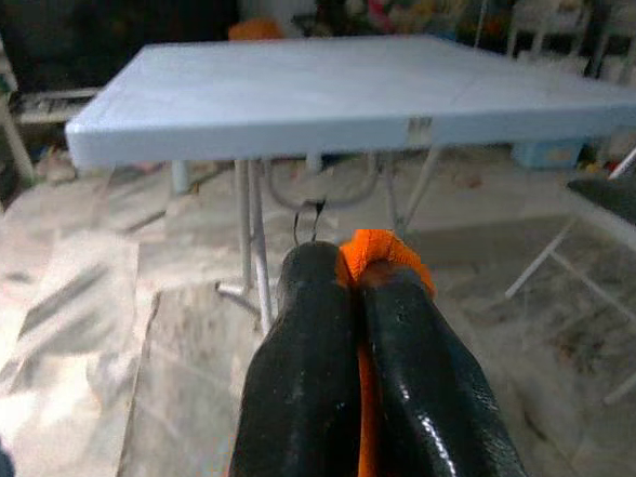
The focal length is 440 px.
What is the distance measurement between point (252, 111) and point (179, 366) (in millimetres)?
839

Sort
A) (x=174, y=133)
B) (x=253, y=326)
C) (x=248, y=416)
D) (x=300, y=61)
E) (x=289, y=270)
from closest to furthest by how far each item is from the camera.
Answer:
(x=248, y=416) → (x=289, y=270) → (x=174, y=133) → (x=300, y=61) → (x=253, y=326)

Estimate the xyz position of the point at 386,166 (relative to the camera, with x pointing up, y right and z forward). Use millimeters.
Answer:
(170, 162, 1038)

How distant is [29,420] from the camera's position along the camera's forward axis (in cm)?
99.6

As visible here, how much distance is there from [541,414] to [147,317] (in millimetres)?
1076

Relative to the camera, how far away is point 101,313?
1.307 meters

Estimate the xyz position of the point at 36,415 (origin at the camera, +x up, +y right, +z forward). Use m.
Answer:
(-0.410, -0.650, 1.007)

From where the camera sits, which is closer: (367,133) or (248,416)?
(248,416)

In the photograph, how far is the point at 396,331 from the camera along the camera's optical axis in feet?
0.219

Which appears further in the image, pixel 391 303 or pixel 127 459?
pixel 127 459

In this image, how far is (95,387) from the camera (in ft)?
3.520

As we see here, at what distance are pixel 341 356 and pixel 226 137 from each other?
0.445m

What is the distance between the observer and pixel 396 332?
67mm

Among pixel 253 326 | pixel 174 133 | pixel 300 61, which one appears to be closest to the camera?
pixel 174 133

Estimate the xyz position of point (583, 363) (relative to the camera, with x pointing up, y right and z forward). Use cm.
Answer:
(-33.3, 70.4, 114.9)

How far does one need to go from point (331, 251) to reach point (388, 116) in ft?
1.464

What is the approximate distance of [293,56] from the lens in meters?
0.895

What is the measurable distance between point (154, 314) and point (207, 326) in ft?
0.580

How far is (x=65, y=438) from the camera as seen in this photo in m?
0.956

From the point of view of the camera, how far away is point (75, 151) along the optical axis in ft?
1.492

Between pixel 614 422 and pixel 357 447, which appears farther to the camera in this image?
pixel 614 422

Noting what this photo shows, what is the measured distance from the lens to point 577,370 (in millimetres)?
1131

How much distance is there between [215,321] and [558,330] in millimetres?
993
